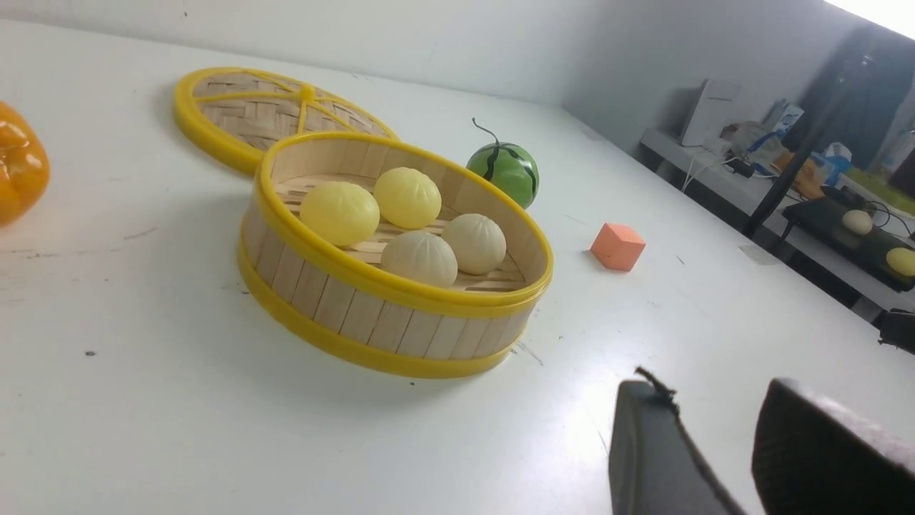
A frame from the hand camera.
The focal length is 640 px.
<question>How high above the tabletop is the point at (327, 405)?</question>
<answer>roughly 0.0cm</answer>
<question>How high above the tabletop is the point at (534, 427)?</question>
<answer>roughly 0.0cm</answer>
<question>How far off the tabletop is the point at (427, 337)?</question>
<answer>roughly 3.3cm</answer>
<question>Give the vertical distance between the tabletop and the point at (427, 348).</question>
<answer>roughly 2.4cm</answer>
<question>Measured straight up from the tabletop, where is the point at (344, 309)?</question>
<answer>roughly 3.5cm</answer>
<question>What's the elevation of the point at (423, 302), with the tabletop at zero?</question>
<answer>roughly 5.9cm</answer>
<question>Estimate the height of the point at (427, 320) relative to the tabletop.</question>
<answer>roughly 4.7cm</answer>
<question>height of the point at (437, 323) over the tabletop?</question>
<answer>roughly 4.6cm</answer>
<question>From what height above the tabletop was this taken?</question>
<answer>roughly 26.9cm</answer>
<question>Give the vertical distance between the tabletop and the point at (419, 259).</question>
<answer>roughly 5.8cm</answer>
